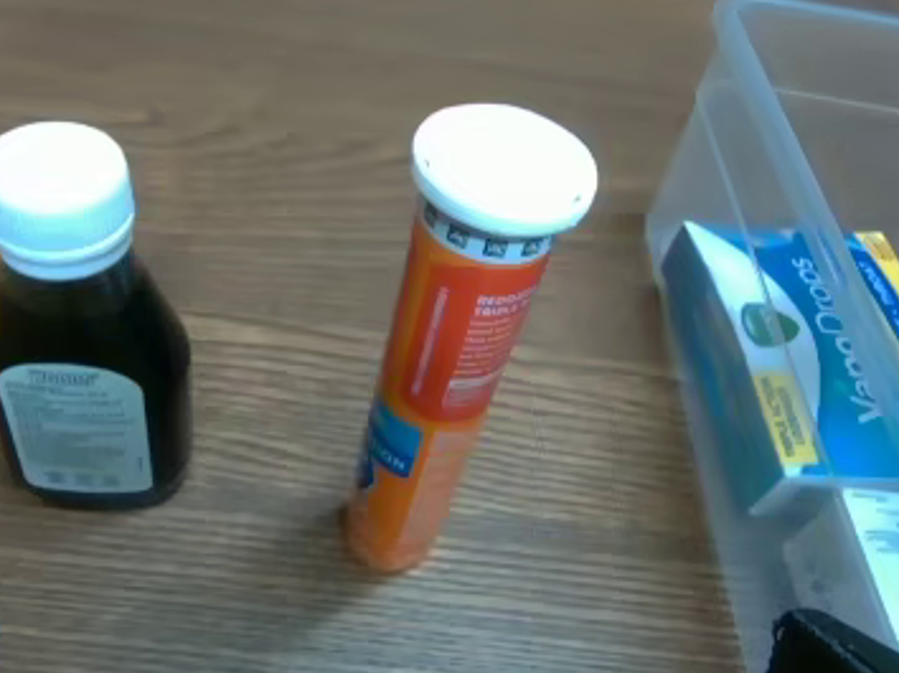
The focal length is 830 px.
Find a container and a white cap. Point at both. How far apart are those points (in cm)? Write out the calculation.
Container: at (506, 179), depth ≈ 14.3 cm
White cap: at (54, 176), depth ≈ 16.5 cm
Difference in the image plane ≈ 8.7 cm
Depth difference = 16.5 − 14.3 = 2.2 cm
Straight-line distance = √(difference in the image plane² + depth difference²) = √(8.7² + 2.2²) = 9.0 cm
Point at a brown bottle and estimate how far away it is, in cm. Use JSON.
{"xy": [82, 341], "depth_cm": 18.6}
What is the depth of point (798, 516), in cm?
22.5
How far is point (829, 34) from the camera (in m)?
0.31
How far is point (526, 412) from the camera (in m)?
0.28
